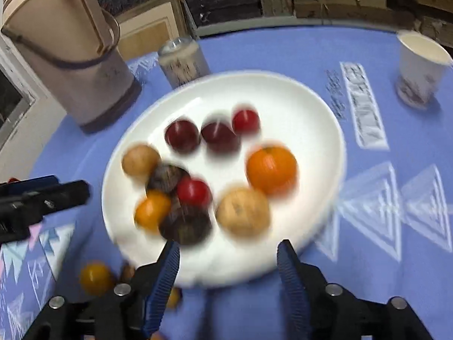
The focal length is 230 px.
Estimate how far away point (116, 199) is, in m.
0.235
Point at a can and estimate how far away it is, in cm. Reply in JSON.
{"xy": [181, 60], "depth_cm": 26.9}
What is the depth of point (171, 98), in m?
0.291
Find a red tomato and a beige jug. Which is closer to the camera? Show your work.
Red tomato: pixel (192, 190), depth ~ 19.6 cm
Beige jug: pixel (67, 40), depth ~ 23.3 cm
Comparison: 19.6 < 23.3
Answer: red tomato
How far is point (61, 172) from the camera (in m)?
0.354
